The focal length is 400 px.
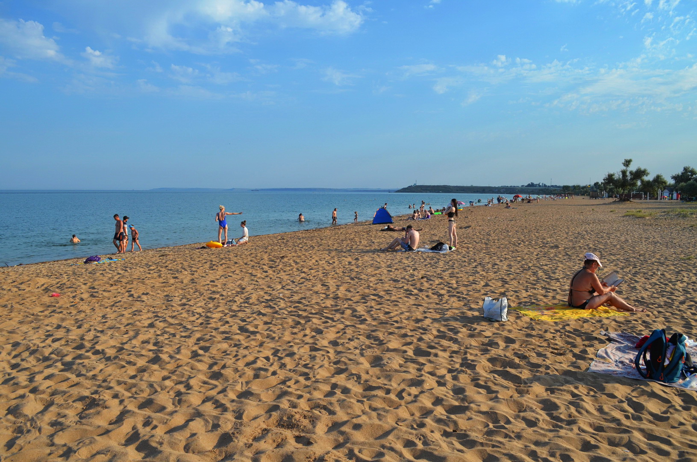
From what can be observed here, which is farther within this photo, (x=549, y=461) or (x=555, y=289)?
(x=555, y=289)

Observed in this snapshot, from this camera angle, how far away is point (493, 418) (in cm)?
330

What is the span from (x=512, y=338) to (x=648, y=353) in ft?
4.62

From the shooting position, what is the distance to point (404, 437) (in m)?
3.06

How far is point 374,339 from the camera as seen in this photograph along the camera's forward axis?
514 centimetres

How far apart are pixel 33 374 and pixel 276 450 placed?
329 cm

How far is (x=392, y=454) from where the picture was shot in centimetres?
286

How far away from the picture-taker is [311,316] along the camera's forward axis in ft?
20.2

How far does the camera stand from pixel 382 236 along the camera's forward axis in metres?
18.4

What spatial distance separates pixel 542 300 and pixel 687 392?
3.02 metres

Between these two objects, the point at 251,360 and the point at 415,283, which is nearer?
the point at 251,360

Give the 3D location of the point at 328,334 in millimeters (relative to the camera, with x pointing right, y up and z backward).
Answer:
(-272, -1400, -5363)

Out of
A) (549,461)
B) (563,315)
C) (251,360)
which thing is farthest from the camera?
(563,315)

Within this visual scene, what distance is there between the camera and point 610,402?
353 cm

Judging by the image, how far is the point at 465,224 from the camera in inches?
938

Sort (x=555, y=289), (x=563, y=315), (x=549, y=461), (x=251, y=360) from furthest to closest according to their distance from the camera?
(x=555, y=289)
(x=563, y=315)
(x=251, y=360)
(x=549, y=461)

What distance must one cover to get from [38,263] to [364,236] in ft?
43.0

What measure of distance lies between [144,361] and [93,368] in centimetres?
51

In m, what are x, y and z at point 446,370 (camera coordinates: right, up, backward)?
(1.04, -1.48, -4.20)

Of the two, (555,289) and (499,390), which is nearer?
(499,390)

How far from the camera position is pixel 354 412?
3.44m

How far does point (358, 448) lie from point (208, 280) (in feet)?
23.2

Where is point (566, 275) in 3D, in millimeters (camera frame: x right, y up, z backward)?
(4718, -959, -8578)
